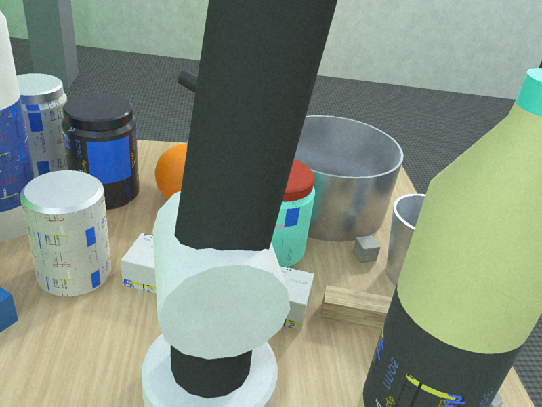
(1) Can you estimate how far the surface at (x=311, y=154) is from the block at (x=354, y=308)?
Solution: 29.9 cm
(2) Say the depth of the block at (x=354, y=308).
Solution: 51.3 cm
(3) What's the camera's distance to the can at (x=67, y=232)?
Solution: 47.1 cm
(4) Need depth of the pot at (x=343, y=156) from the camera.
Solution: 75.2 cm
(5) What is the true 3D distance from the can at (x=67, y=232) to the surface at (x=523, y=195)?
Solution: 38.1 cm
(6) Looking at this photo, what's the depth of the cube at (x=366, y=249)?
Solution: 60.0 cm
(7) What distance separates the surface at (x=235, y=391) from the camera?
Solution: 40.7 cm
